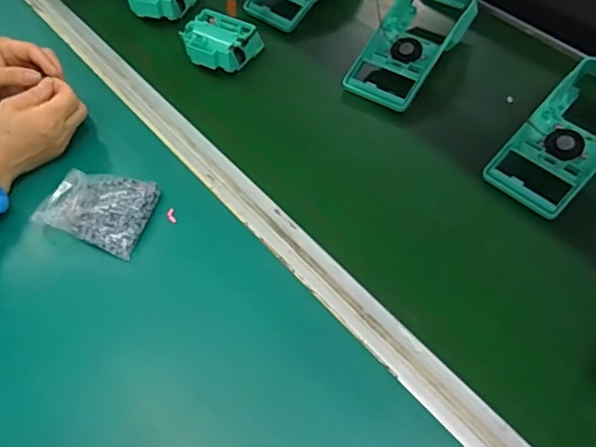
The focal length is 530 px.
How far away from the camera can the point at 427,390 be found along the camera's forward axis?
41.1 centimetres

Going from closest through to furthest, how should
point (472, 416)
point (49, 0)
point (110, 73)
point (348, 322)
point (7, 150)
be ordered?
1. point (472, 416)
2. point (348, 322)
3. point (7, 150)
4. point (110, 73)
5. point (49, 0)

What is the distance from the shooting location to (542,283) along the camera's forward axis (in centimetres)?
49.3

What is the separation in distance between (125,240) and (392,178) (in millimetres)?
282

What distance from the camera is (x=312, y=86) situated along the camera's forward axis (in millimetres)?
621

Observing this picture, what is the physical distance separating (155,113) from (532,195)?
400 millimetres

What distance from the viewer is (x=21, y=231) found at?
498 millimetres

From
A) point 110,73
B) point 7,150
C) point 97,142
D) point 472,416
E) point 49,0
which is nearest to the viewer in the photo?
point 472,416

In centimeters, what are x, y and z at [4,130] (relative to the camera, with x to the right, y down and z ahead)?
(-27.7, -8.7, 48.9)

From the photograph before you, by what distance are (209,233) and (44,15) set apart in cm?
43.2

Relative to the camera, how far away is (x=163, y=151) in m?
0.555

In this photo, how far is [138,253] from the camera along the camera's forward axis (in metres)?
0.487

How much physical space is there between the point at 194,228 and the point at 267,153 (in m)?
0.129

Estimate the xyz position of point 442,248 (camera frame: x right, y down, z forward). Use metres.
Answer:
(0.142, 0.026, 0.533)

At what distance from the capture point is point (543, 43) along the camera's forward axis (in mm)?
659

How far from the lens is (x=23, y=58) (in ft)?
1.761

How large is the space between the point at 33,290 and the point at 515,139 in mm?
481

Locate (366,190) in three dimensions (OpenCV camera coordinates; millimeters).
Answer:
(71, -34, 570)

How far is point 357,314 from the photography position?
447mm

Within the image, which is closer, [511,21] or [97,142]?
[97,142]

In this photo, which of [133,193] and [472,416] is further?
[133,193]

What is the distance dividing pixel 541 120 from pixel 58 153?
49.2 centimetres

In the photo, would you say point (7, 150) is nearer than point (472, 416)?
No
